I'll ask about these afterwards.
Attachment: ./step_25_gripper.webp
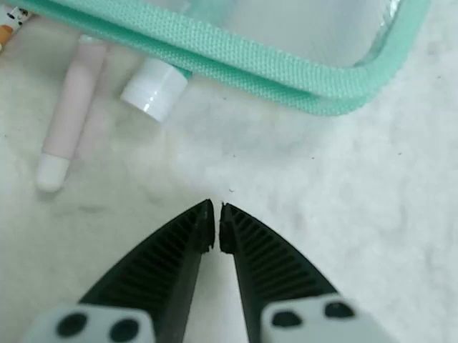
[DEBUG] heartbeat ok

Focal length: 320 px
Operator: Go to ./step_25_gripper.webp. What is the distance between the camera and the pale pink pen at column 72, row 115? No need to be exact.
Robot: About 149 mm.
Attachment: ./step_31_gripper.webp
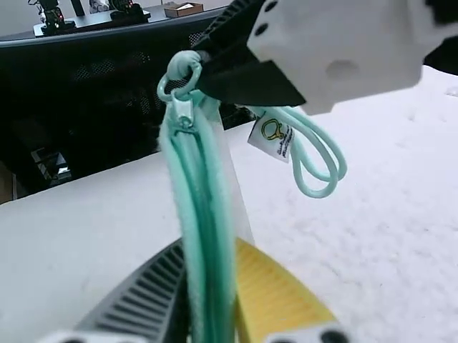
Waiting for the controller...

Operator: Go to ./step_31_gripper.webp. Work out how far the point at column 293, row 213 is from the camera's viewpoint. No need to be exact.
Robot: About 382 mm.
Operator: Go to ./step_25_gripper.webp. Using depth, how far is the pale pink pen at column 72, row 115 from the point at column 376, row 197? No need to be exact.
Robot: About 146 mm.
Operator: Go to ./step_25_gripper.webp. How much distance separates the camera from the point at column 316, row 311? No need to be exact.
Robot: About 77 mm.
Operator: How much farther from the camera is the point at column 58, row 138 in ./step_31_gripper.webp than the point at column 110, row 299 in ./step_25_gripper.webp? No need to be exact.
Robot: 512 mm.
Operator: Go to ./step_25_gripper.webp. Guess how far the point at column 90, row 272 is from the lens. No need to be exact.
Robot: About 151 mm.
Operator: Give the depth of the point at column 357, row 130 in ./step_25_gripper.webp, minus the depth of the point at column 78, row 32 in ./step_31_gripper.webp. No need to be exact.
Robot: -850 mm.
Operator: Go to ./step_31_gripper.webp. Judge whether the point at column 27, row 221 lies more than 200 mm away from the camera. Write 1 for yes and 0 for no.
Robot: 1
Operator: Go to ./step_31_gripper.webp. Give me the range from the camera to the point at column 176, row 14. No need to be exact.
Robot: About 1368 mm.
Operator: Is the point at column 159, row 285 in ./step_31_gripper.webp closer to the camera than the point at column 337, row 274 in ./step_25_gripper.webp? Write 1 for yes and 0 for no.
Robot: 1
